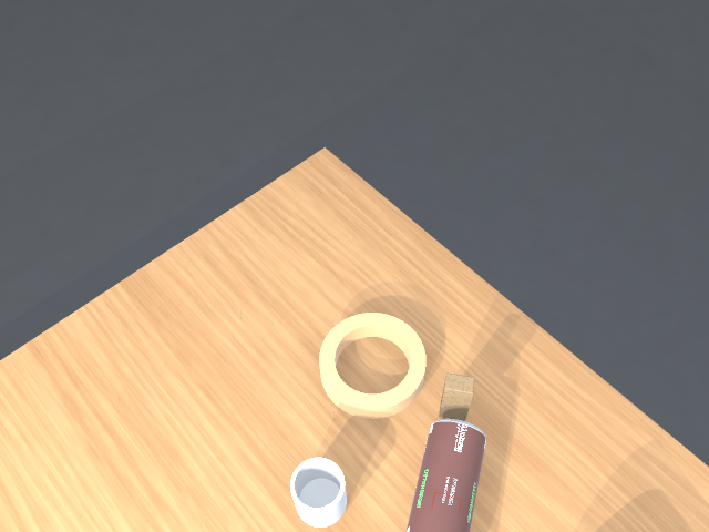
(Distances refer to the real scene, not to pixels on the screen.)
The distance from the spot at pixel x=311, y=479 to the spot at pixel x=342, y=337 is 144 mm.
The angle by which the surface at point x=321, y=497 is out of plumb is 90°.
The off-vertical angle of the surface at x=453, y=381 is 90°.
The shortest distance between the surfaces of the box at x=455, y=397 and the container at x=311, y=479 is 115 mm.
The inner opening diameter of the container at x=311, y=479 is 40 mm.
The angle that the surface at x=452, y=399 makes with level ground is 90°.
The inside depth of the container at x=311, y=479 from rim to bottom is 48 mm.
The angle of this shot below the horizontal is 56°.
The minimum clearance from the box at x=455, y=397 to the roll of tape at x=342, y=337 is 24 mm.
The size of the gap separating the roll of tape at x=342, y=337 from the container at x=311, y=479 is 65 mm.
